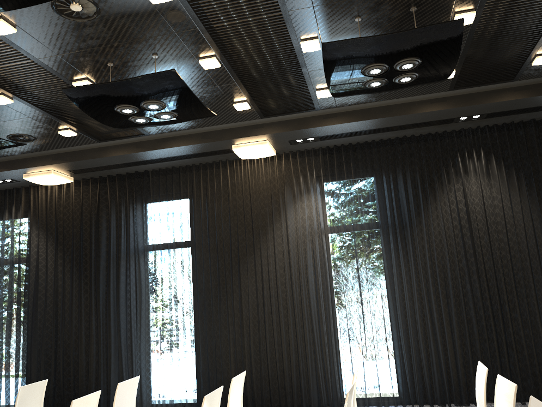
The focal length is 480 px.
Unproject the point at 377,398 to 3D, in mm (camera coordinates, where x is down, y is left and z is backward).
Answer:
(2441, -1338, -6064)

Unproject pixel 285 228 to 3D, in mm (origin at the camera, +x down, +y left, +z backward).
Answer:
(355, -207, -6781)

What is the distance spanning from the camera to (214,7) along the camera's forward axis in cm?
373

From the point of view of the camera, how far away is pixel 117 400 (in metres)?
4.03

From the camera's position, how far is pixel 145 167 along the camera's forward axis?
729 centimetres

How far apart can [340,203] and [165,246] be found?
8.63 feet

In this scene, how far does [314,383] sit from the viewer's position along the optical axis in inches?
248

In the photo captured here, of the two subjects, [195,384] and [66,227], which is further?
[66,227]

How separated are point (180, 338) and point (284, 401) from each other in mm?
1648

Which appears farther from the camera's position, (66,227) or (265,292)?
(66,227)

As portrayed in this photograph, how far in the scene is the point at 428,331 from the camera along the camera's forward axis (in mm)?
6086

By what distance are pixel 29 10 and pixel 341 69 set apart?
7.97 ft

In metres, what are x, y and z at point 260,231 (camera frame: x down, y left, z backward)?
(0.39, 0.15, -6.71)

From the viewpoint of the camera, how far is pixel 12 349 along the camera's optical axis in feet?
23.9

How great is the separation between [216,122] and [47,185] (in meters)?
3.32

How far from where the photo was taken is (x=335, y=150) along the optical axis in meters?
6.70

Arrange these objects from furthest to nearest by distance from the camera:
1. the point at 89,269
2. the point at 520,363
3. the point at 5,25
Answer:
the point at 89,269, the point at 520,363, the point at 5,25

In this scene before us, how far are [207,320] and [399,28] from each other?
449 centimetres

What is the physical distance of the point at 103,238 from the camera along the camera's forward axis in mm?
7278

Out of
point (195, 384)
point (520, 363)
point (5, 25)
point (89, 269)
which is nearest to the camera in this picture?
point (5, 25)

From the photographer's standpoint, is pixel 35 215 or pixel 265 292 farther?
pixel 35 215

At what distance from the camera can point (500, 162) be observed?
20.5ft

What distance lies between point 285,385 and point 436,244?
8.75 feet
